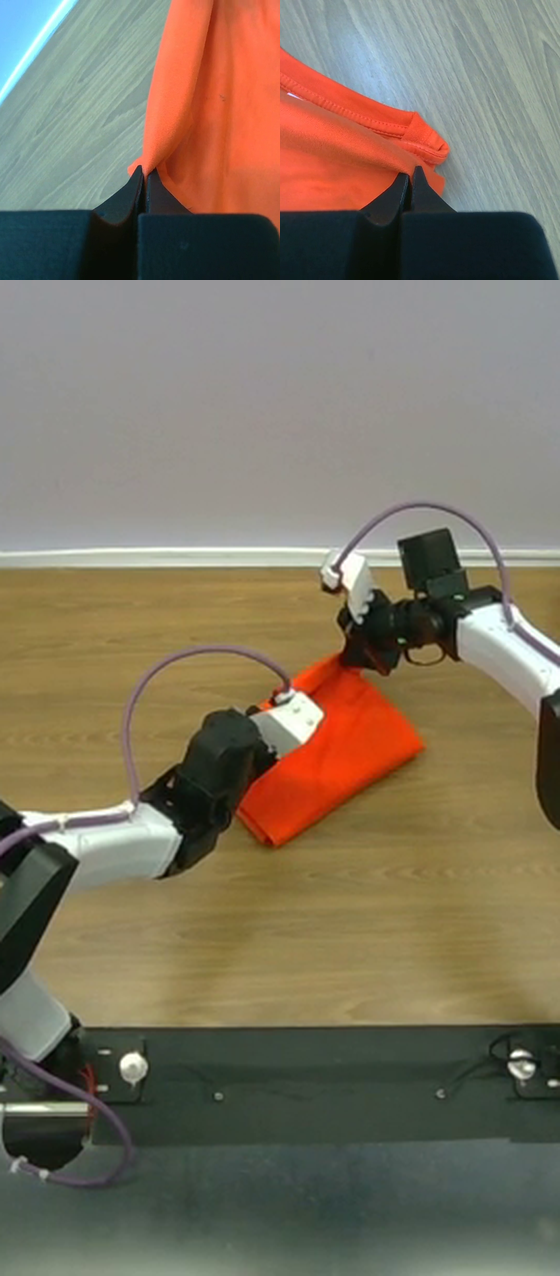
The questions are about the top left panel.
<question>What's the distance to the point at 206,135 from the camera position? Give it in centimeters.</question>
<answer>18.3 cm</answer>
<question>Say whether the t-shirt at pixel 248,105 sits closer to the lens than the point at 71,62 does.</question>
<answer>yes</answer>
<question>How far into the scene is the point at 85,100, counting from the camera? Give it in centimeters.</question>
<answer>33.0 cm</answer>
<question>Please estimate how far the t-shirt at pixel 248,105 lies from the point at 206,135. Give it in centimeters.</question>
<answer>4.1 cm</answer>
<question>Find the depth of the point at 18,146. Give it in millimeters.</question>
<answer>415 mm</answer>
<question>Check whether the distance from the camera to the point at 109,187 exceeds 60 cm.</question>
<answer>no</answer>
